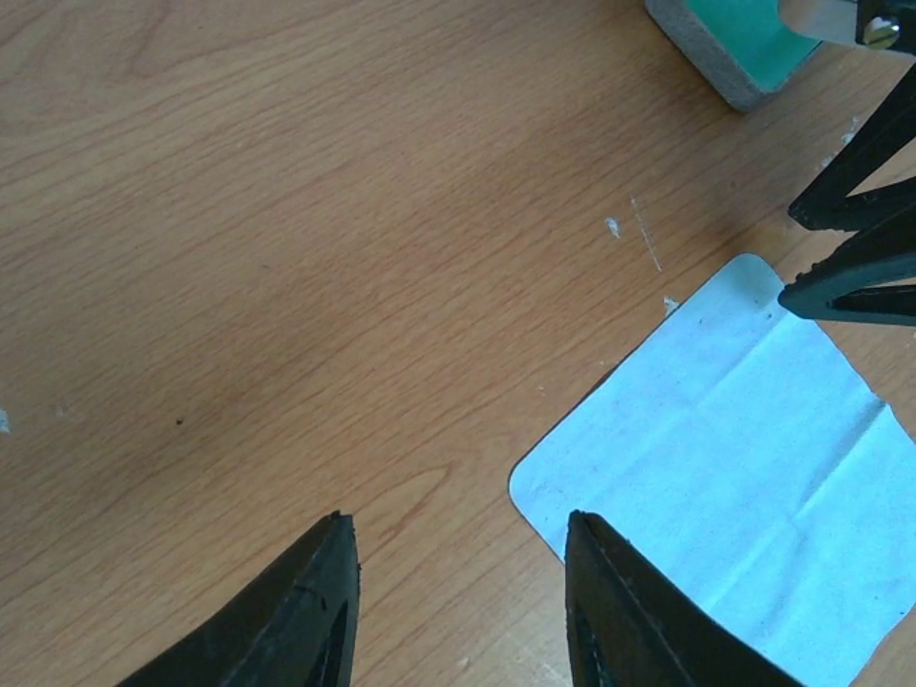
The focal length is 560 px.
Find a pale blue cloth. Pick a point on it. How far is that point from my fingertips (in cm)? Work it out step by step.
Where the fingertips would meet: at (461, 550), depth ≈ 9.5 cm
Pale blue cloth: at (736, 450), depth ≈ 20.1 cm
Forward = object depth − fingertip depth = 20.1 − 9.5 = 10.6 cm
Right of the fingertips ≈ 10.1 cm
Down from the fingertips ≈ 0.3 cm
Straight-line distance = √(forward² + right² + down²) = √(10.6² + 10.1² + 0.3²) = 14.6 cm
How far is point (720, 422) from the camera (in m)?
0.202
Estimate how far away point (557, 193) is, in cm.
20.3
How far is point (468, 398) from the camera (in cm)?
18.7
